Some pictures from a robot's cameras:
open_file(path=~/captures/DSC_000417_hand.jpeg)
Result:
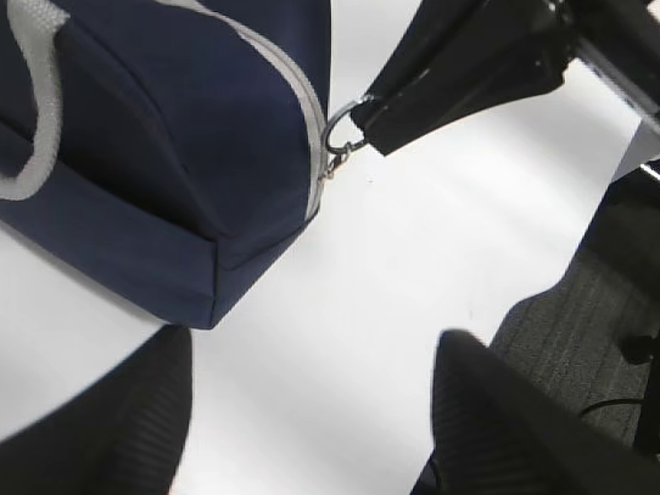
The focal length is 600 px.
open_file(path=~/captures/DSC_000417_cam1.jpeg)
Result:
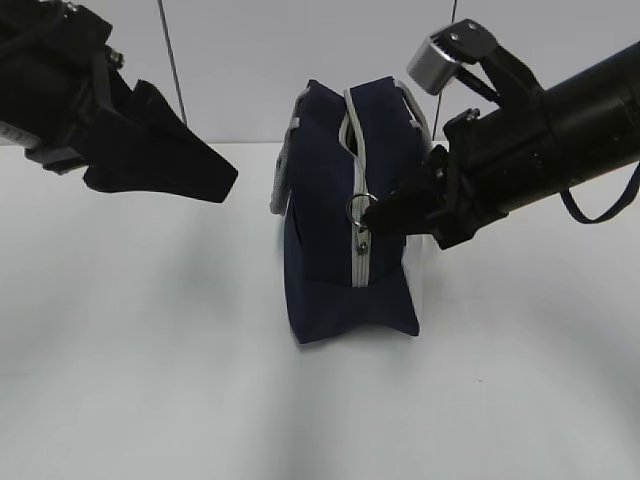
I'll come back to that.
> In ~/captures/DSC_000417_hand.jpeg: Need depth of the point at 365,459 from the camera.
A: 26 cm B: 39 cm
B
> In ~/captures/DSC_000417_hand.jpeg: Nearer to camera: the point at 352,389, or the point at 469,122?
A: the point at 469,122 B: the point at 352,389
B
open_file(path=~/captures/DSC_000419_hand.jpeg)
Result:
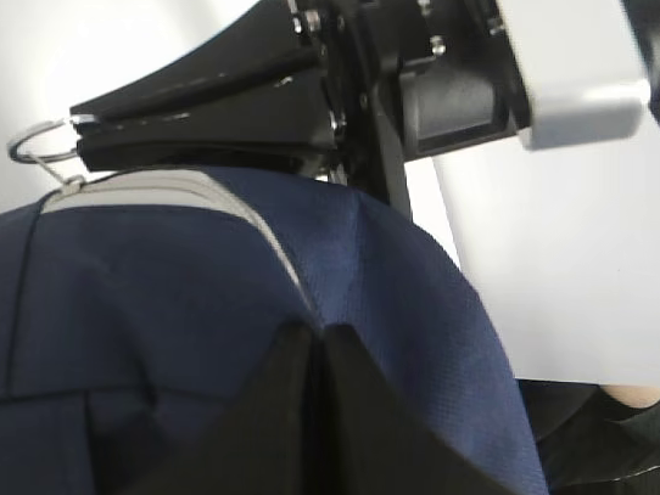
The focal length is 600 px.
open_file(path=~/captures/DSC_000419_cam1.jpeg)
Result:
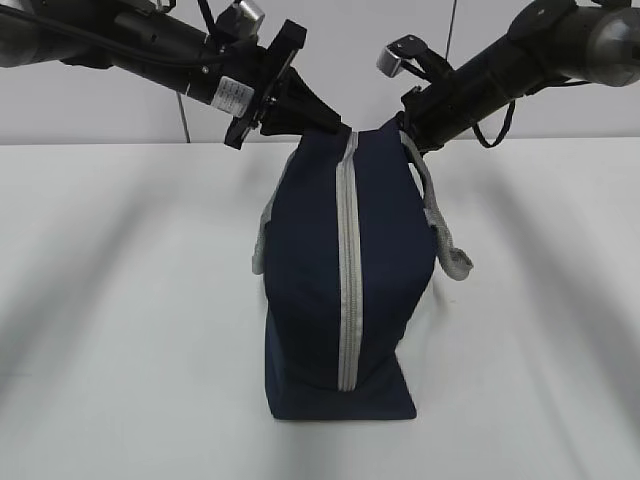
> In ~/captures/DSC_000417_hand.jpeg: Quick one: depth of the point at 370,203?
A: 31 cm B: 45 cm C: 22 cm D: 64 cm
B
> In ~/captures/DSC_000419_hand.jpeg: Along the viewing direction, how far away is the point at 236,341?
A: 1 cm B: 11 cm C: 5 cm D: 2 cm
B
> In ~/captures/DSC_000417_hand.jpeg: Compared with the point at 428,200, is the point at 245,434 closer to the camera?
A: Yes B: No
A
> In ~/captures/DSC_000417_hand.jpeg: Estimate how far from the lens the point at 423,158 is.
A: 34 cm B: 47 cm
B
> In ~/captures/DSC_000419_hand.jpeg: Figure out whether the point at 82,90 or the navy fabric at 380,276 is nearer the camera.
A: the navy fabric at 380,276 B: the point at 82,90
A
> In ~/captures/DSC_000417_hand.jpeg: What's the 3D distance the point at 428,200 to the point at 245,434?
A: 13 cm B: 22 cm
B
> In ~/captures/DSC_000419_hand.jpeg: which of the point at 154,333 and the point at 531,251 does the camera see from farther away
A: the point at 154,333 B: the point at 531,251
B
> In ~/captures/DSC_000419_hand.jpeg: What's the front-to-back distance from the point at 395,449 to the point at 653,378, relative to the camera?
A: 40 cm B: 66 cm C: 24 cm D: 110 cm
B
